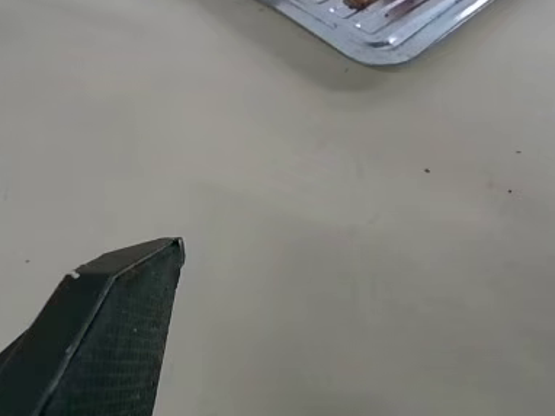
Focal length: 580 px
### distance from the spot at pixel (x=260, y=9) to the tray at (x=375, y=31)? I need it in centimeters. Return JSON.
{"result_cm": 4.3}

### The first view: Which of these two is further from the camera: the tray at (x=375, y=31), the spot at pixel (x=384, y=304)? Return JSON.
{"result": "tray at (x=375, y=31)"}

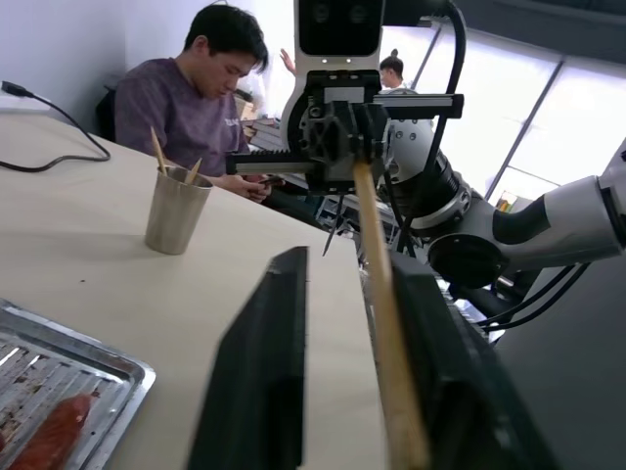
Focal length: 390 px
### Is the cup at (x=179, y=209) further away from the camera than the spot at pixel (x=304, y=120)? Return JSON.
{"result": true}

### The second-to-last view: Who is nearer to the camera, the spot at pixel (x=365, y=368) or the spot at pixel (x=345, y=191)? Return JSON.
{"result": "spot at pixel (x=365, y=368)"}

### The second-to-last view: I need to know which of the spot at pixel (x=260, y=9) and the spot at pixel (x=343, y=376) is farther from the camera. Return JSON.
{"result": "spot at pixel (x=260, y=9)"}

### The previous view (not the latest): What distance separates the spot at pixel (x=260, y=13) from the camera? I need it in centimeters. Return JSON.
{"result_cm": 21.5}

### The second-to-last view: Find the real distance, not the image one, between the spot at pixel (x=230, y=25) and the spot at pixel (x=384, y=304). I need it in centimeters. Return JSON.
{"result_cm": 12.1}

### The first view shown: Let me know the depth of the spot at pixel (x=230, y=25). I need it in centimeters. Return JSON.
{"result_cm": 21.0}

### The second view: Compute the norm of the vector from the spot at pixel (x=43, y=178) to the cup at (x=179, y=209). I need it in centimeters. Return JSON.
{"result_cm": 20.7}

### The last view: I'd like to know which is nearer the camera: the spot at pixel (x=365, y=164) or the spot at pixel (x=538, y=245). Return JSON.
{"result": "spot at pixel (x=365, y=164)"}

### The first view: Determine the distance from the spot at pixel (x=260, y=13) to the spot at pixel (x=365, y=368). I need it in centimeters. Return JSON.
{"result_cm": 14.0}

